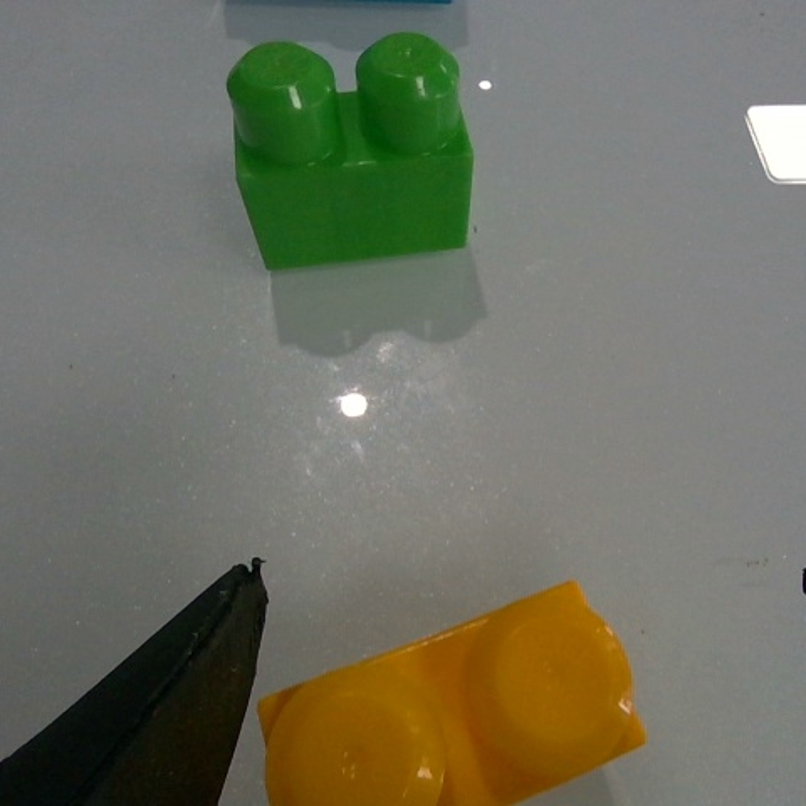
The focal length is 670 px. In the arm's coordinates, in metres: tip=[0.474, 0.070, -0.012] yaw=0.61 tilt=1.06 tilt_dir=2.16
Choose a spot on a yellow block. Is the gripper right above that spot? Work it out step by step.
Yellow block: at (457, 707)
Going straight down, the gripper lands at: (497, 592)
Offset right in the picture: about -0.007 m
Offset up in the picture: about -0.019 m
Picture right, in the arm's axes = (cos(yaw), sin(yaw)) = (cos(0.61), sin(0.61)) = (0.820, 0.573)
Picture up, in the arm's axes = (-sin(yaw), cos(yaw)) = (-0.573, 0.820)
Move = offset right * picture right + offset up * picture up = -0.007 * (0.820, 0.573) + (-0.019) * (-0.573, 0.820) = (0.005, -0.020) m
Goal = tip + move = (0.474, 0.070) + (0.005, -0.020) = (0.479, 0.050) m
Distance to move = sqrt(0.005^2 + (-0.020)^2) = 0.021 m
Lined up (within 0.02 m)? 0.021 >= 0.02, so no
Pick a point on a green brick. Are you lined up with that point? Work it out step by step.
Green brick: at (351, 150)
Going straight down, the gripper lands at: (497, 592)
Offset right in the picture: about -0.038 m
Offset up in the picture: about 0.115 m
Picture right, in the arm's axes = (cos(yaw), sin(yaw)) = (cos(0.61), sin(0.61)) = (0.820, 0.573)
Picture up, in the arm's axes = (-sin(yaw), cos(yaw)) = (-0.573, 0.820)
Move = offset right * picture right + offset up * picture up = -0.038 * (0.820, 0.573) + 0.115 * (-0.573, 0.820) = (-0.097, 0.073) m
Goal = tip + move = (0.474, 0.070) + (-0.097, 0.073) = (0.377, 0.143) m
Distance to move = sqrt((-0.097)^2 + 0.073^2) = 0.121 m
Lined up (within 0.02 m)? 0.121 >= 0.02, so no
